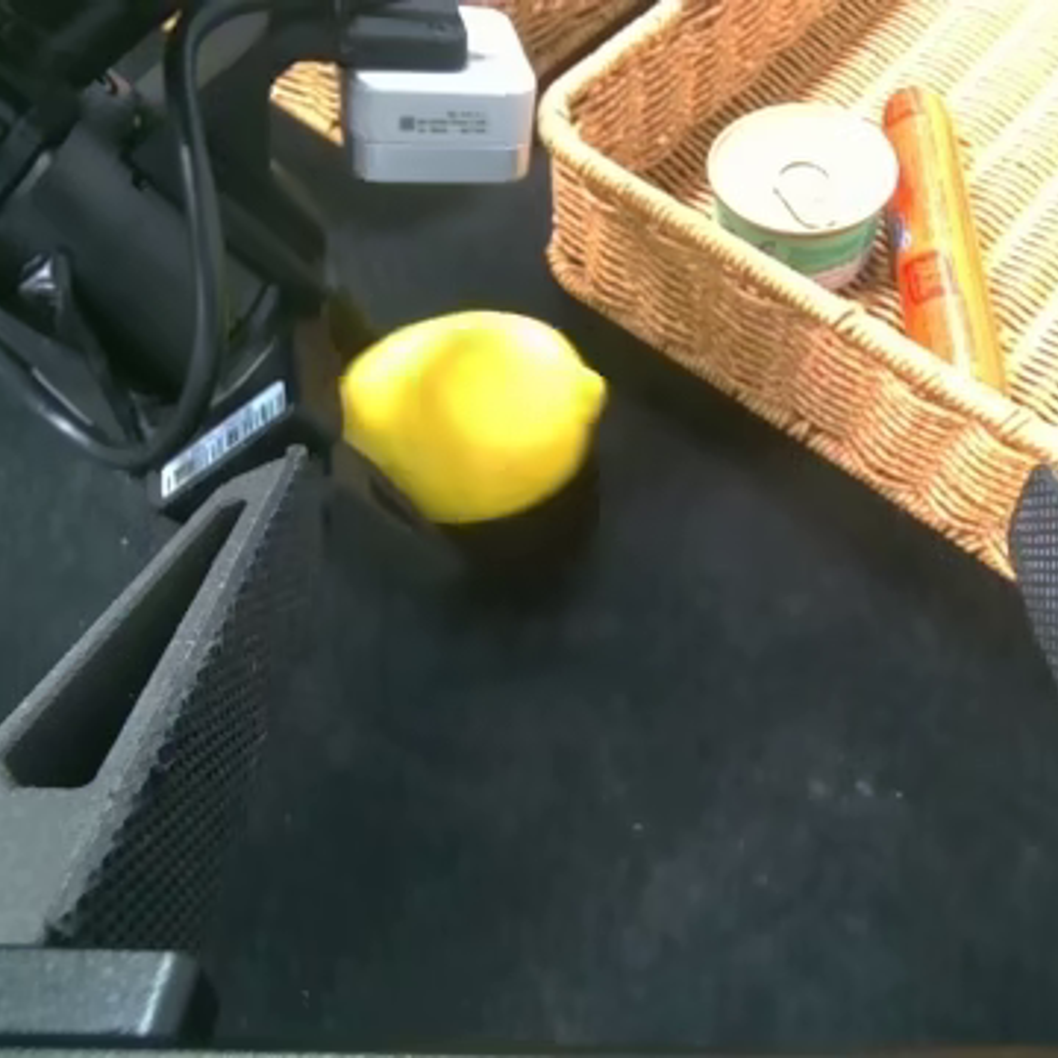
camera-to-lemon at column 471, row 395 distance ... 28 cm
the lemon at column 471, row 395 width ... 7 cm
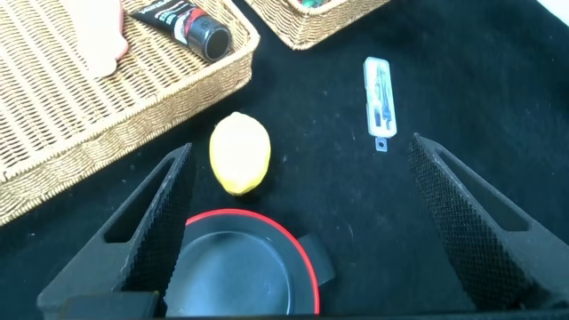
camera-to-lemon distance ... 29 cm
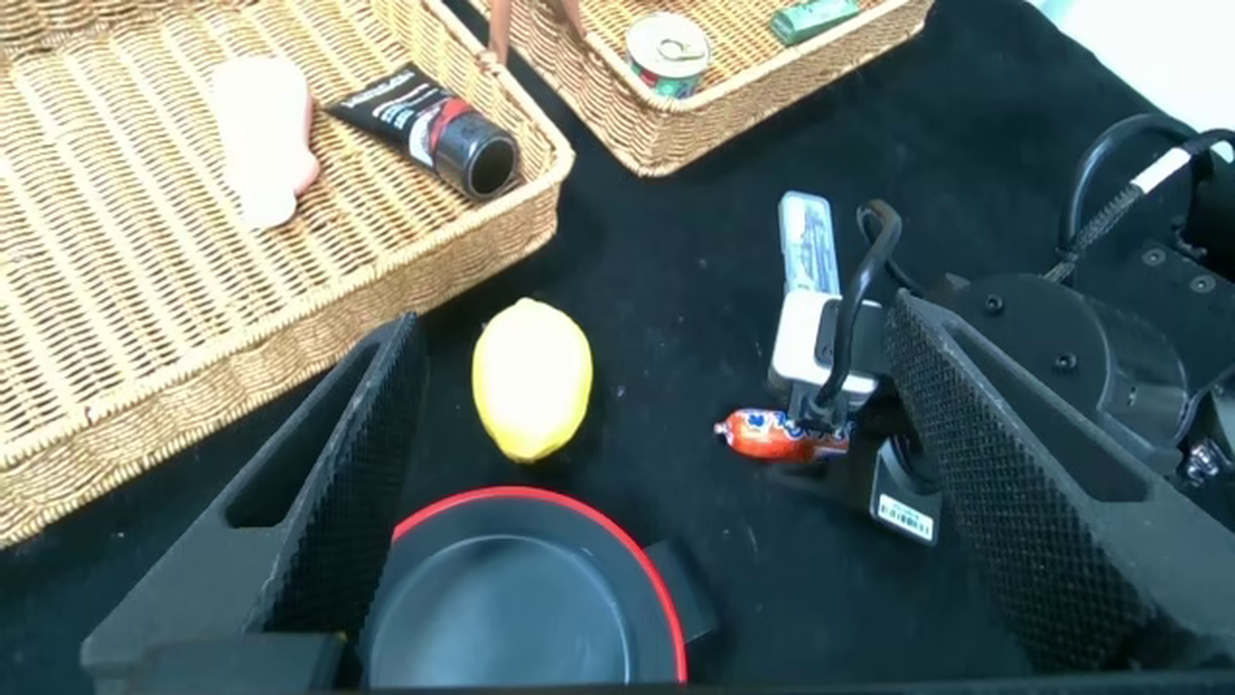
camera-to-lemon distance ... 32 cm
